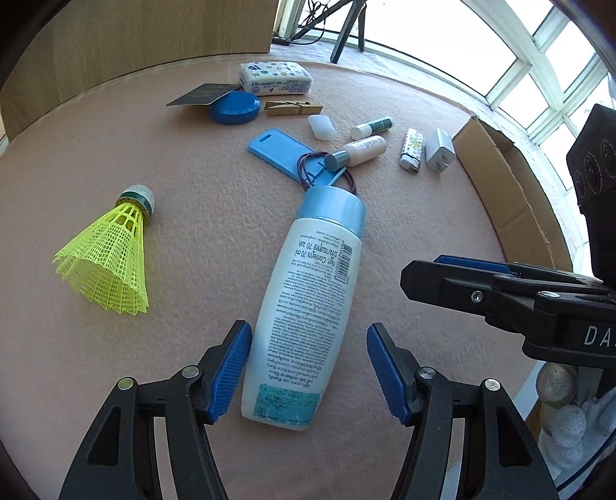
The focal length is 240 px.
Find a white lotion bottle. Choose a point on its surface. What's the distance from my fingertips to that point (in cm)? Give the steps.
Where the fingertips would meet: at (309, 324), depth ≈ 13.1 cm
White lotion bottle: at (304, 311), depth ≈ 11.0 cm
Ahead = object depth - fingertip depth = 11.0 - 13.1 = -2.1 cm
Right of the fingertips ≈ -0.2 cm
Down from the fingertips ≈ -1.2 cm
Total distance = √(ahead² + right² + down²) = √((-2.1)² + (-0.2)² + (-1.2)²) = 2.4 cm
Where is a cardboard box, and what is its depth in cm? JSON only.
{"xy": [505, 198], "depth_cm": 20.7}
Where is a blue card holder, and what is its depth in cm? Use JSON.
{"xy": [272, 146], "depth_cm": 18.1}
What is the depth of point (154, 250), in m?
0.133
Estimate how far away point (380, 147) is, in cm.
20.0
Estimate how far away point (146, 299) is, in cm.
11.1
